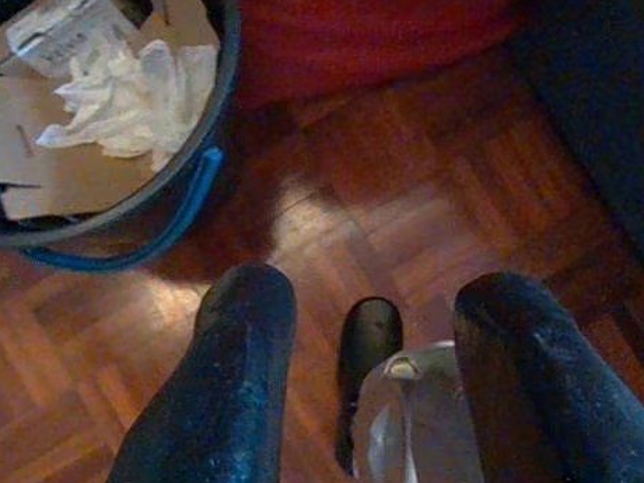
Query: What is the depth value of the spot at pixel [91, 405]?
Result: About 64.2 cm.
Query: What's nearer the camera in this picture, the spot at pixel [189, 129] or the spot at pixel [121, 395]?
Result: That would be the spot at pixel [189, 129].
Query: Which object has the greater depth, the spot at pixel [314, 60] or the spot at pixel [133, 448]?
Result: I'd go with the spot at pixel [314, 60].
